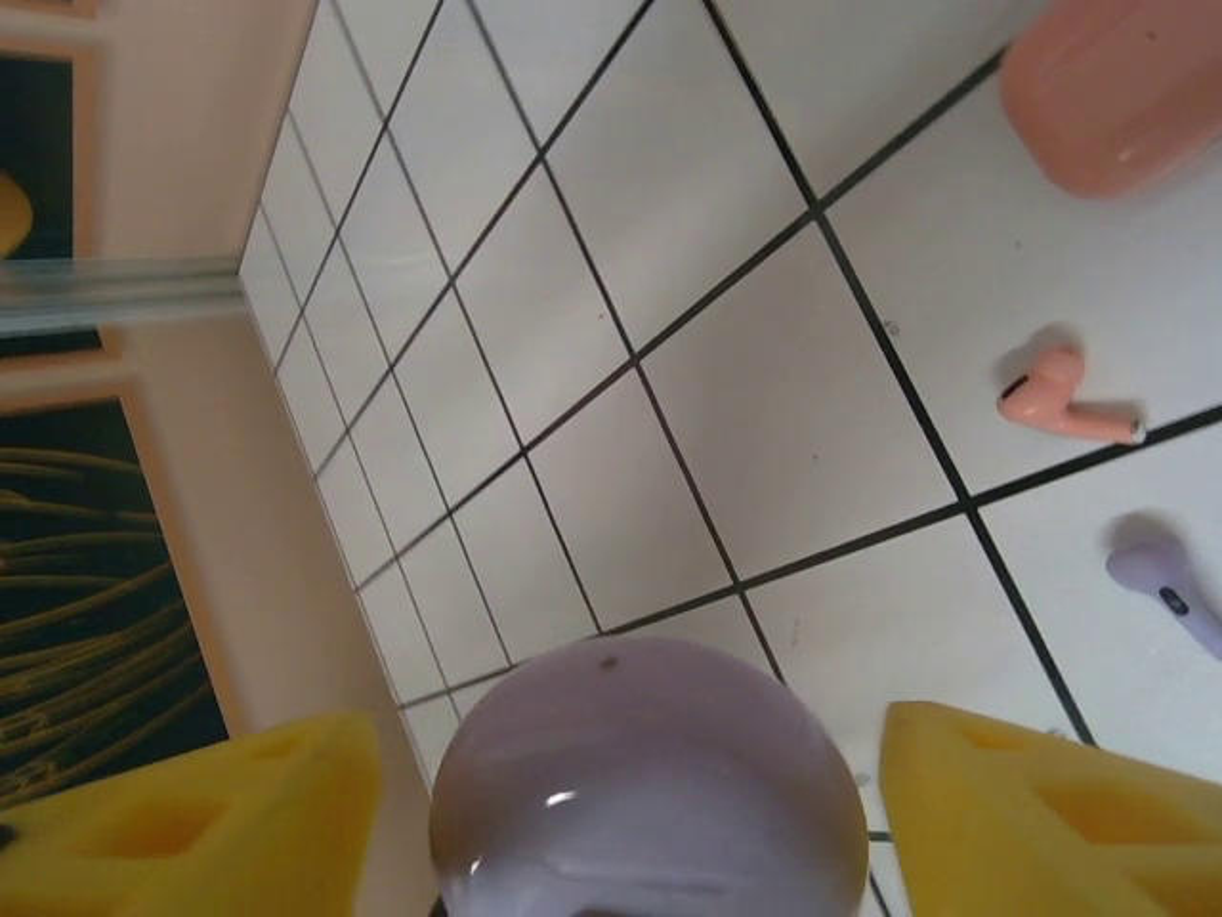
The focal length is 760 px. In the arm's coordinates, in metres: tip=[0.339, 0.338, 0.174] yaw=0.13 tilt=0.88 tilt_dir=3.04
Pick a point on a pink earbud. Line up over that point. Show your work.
Pink earbud: at (1037, 400)
Going straight down, the gripper lands at: (627, 744)
Gap right in the image ≈ -0.012 m (measured in the arm's xy plane; from this camera angle, the point appears right of the landing spot)
Gap up in the image ≈ 0.020 m
Image right, in the arm's axes = (cos(yaw), sin(yaw)) = (cos(0.13), sin(0.13)) = (0.992, 0.130)
Image up, in the arm's axes = (-sin(yaw), cos(yaw)) = (-0.130, 0.992)
Move = gap right × image right + gap up × image up = -0.012 × (0.992, 0.130) + 0.020 × (-0.130, 0.992) = (-0.015, 0.018) m
Target = tip + move = (0.339, 0.338) + (-0.015, 0.018) = (0.324, 0.356) m
Distance to move = √((-0.015)² + 0.018²) = 0.023 m
Lined up before moving (within 0.02 m)? 0.023 ≥ 0.02, so no
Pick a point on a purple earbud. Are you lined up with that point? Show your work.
Purple earbud: at (1152, 568)
Going straight down, the gripper lands at: (627, 744)
Gap right in the image ≈ 0.017 m
Gap up in the image ≈ -0.017 m (measured in the arm's xy plane; from this camera angle, the point appears above the landing spot)
Image right, in the arm's axes = (cos(yaw), sin(yaw)) = (cos(0.13), sin(0.13)) = (0.992, 0.130)
Image up, in the arm's axes = (-sin(yaw), cos(yaw)) = (-0.130, 0.992)
Move = gap right × image right + gap up × image up = 0.017 × (0.992, 0.130) + (-0.017) × (-0.130, 0.992) = (0.019, -0.015) m
Target = tip + move = (0.339, 0.338) + (0.019, -0.015) = (0.358, 0.323) m
Distance to move = √(0.019² + (-0.015)²) = 0.024 m
Lined up (within 0.02 m)? 0.024 ≥ 0.02, so no
